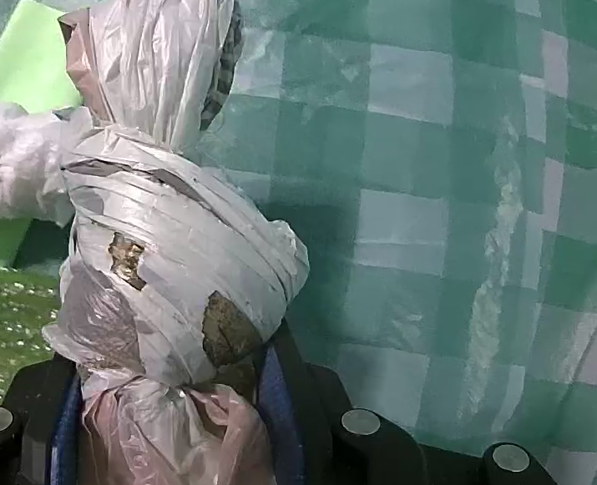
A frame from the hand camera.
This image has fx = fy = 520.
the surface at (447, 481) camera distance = 8 cm
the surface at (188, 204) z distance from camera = 10 cm
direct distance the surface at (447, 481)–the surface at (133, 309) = 7 cm
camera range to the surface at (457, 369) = 19 cm
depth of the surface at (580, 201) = 20 cm
